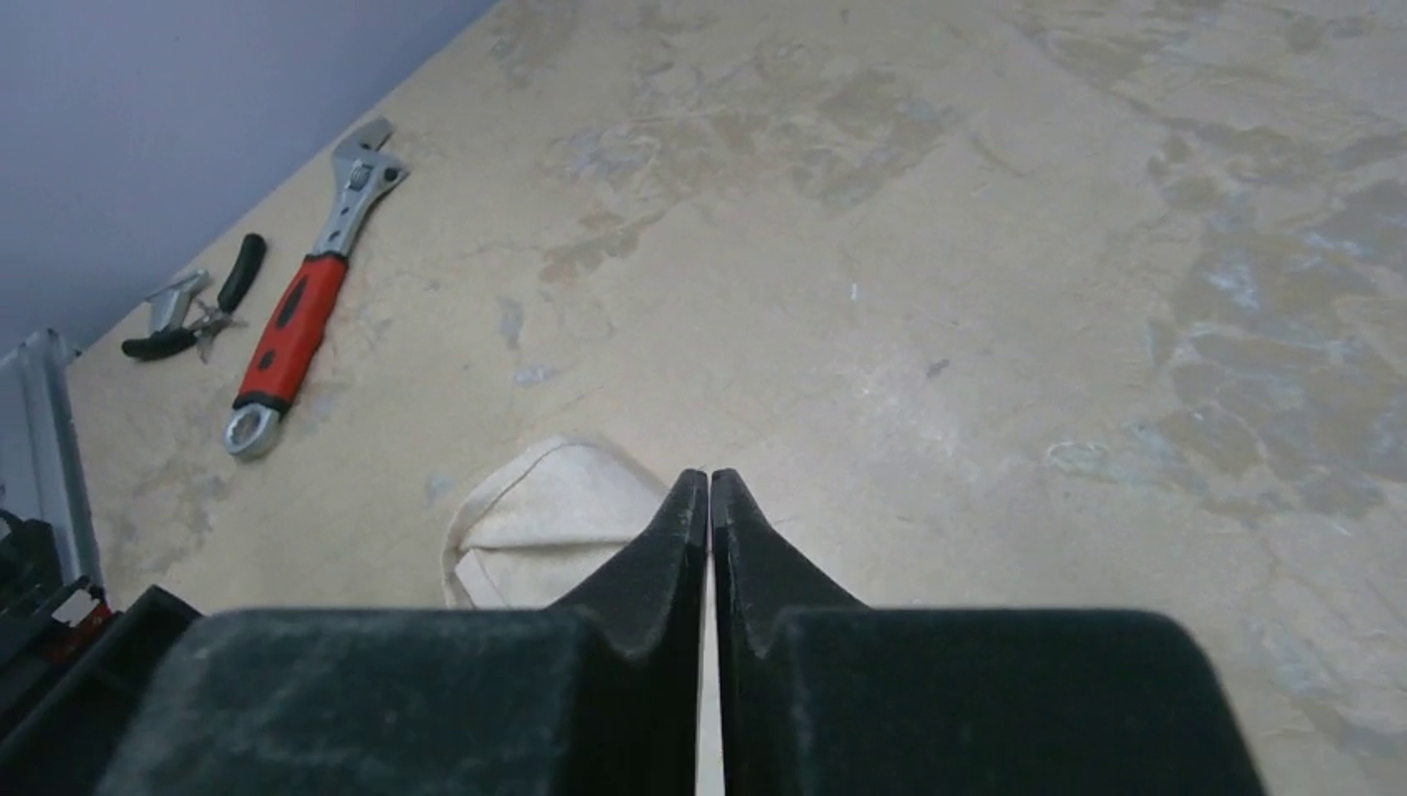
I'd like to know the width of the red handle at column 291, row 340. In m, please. 0.033 metres
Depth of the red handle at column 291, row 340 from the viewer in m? 0.409 metres
